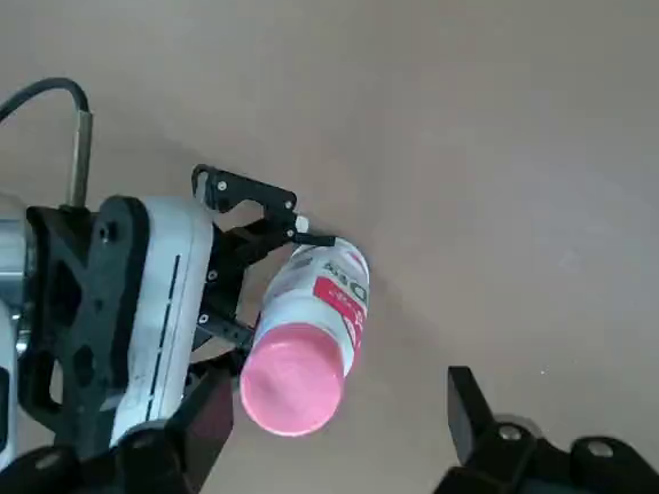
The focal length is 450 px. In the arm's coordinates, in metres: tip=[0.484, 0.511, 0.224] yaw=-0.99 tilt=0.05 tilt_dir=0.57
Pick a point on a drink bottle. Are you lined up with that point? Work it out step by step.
Drink bottle: at (326, 298)
Where the gripper would land: (345, 355)
Gap right in the image ≈ -0.011 m
Gap up in the image ≈ 0.016 m
Image right, in the arm's axes = (cos(yaw), sin(yaw)) = (cos(-0.99), sin(-0.99)) = (0.549, -0.836)
Image up, in the arm's axes = (-sin(yaw), cos(yaw)) = (0.836, 0.549)
Move = gap right * image right + gap up * image up = -0.011 * (0.549, -0.836) + 0.016 * (0.836, 0.549) = (0.007, 0.018) m
Goal = tip + move = (0.484, 0.511) + (0.007, 0.018) = (0.491, 0.529) m
Length of the move = sqrt(0.007^2 + 0.018^2) = 0.019 m
Lined up (within 0.02 m)? 0.019 < 0.02, so yes
